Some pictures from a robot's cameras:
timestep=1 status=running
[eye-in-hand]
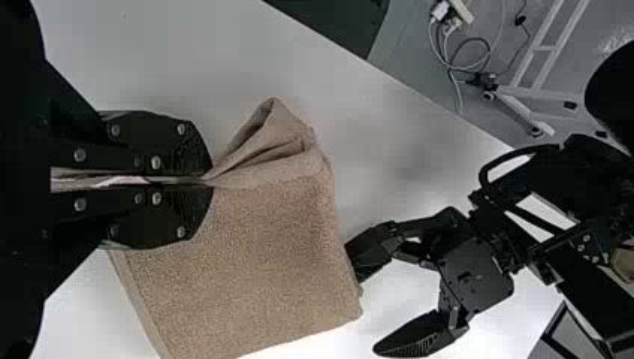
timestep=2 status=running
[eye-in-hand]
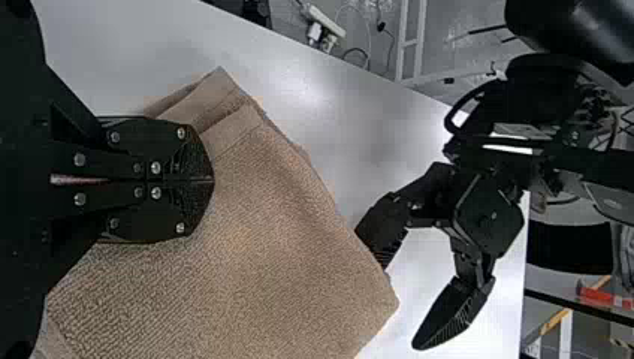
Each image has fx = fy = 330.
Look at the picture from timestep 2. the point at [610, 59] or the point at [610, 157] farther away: the point at [610, 59]
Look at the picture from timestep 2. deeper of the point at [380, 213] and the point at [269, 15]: the point at [269, 15]
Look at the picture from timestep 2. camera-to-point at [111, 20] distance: 0.18 m
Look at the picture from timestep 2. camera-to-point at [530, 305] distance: 3.26 m
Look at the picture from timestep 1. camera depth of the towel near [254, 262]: 0.27 m
